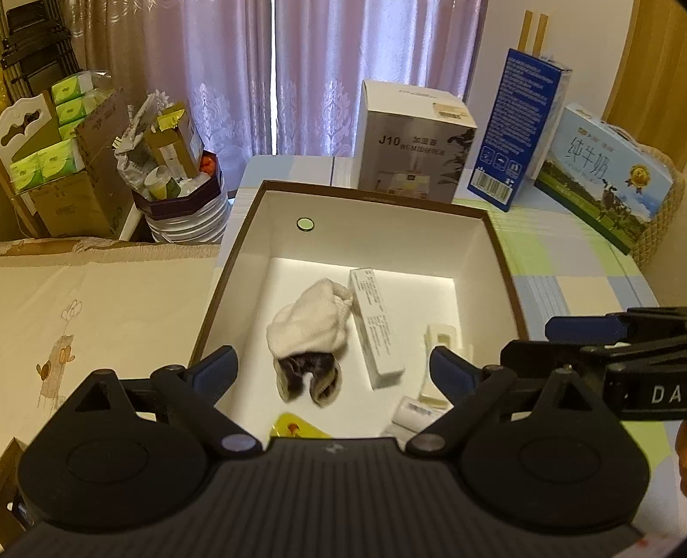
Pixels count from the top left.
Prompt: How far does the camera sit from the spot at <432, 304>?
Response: approximately 15.1 inches

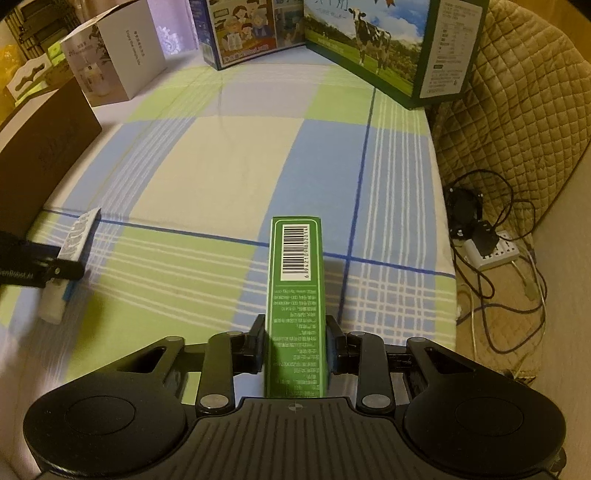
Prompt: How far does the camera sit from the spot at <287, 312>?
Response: approximately 4.8 inches

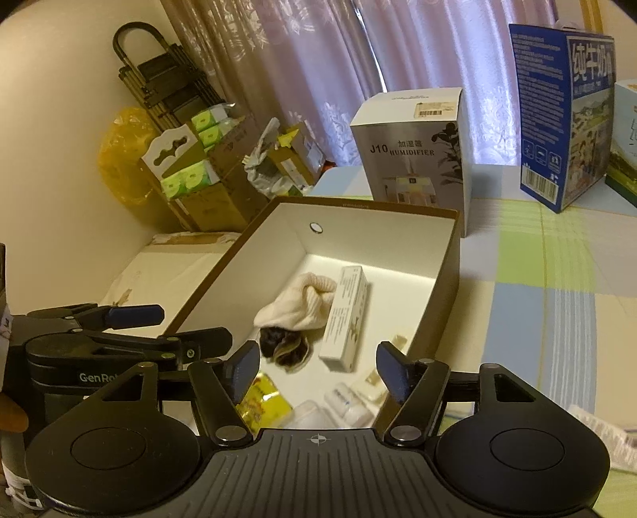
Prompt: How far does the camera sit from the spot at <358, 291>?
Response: approximately 13.9 inches

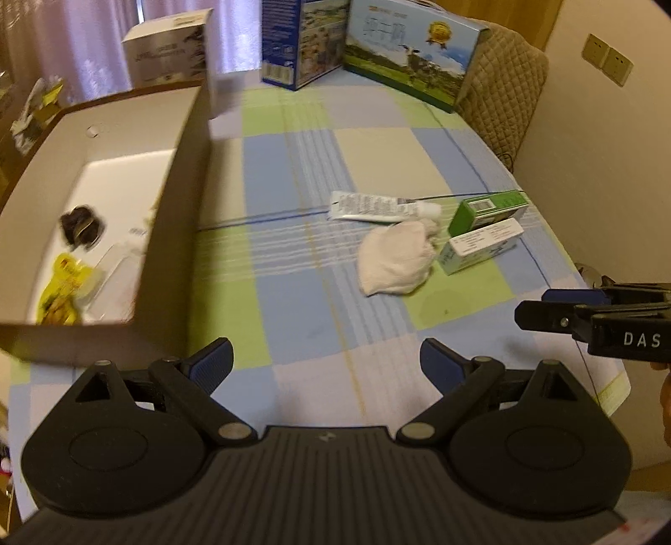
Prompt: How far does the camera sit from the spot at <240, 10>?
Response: approximately 40.3 inches

